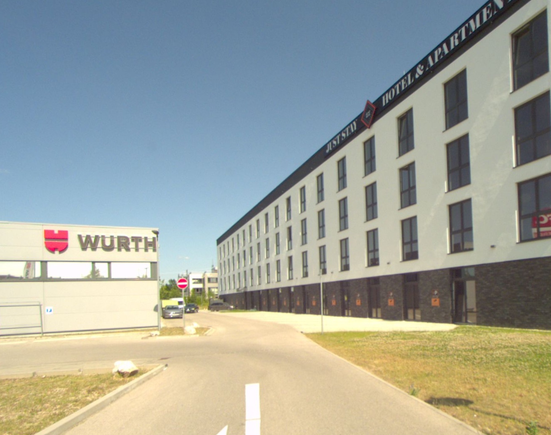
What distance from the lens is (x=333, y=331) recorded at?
1824 cm

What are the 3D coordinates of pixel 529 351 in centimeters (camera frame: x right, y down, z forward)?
(659, 335, 858)

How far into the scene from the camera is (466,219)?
711 inches

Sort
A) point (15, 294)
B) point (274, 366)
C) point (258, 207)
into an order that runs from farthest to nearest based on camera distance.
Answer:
point (258, 207) > point (15, 294) > point (274, 366)

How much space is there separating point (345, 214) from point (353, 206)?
1.01 meters

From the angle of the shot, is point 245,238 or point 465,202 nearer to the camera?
point 465,202

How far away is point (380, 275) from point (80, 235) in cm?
1882

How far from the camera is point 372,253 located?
84.7ft

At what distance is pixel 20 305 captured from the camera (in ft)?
79.1

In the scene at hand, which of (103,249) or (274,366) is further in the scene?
(103,249)

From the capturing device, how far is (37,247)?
25.0 meters

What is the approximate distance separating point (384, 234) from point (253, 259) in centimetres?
3418

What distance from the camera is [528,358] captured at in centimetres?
772

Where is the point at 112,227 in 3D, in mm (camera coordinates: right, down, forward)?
(-9934, 843, 26405)

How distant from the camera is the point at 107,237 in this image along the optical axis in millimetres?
26215

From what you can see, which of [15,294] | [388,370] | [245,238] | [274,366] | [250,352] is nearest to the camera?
[388,370]

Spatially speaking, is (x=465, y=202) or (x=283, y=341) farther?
(x=465, y=202)

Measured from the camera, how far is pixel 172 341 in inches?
716

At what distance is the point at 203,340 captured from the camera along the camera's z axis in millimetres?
17788

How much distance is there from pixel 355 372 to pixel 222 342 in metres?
9.75

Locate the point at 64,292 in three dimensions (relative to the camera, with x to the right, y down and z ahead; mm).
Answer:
(-12332, 4654, 24848)

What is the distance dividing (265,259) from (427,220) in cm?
3192

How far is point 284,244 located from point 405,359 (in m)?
34.8
